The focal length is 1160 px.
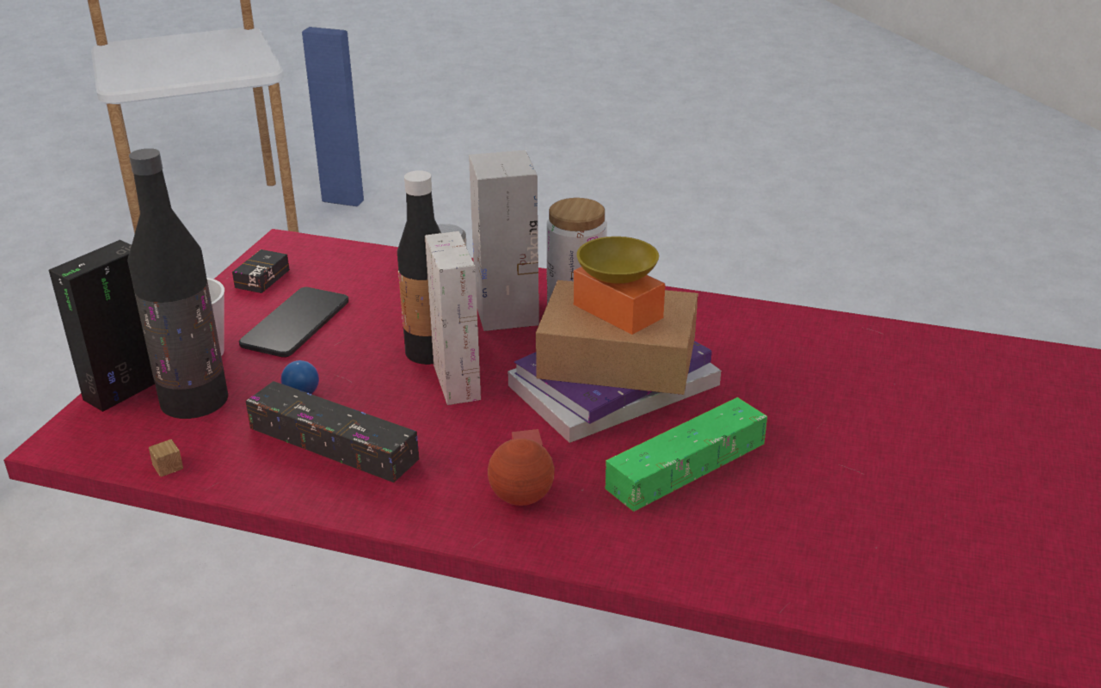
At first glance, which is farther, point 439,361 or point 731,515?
point 439,361

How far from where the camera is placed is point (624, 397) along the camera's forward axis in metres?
1.268

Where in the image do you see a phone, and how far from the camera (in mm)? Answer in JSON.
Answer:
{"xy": [293, 322], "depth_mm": 1457}

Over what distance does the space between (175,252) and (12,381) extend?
153.8cm

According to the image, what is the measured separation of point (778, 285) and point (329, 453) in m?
1.841

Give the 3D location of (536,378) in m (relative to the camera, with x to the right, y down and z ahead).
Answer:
(-0.016, 0.039, 1.302)

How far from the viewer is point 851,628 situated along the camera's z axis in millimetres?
1022

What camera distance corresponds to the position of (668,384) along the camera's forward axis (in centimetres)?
126.0

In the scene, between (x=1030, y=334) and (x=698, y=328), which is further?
(x=1030, y=334)

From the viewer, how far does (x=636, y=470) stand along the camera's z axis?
1.151 metres

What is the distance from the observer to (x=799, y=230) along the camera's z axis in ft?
10.248

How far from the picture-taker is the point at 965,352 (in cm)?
140.6

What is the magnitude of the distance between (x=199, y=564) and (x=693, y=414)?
1.104 meters

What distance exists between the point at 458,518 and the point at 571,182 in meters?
2.340

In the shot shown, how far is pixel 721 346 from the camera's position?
4.659 feet

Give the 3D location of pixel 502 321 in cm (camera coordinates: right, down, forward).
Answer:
(-6.0, -2.9, 144.9)

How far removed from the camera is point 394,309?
59.05 inches

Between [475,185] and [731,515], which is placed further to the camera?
[475,185]
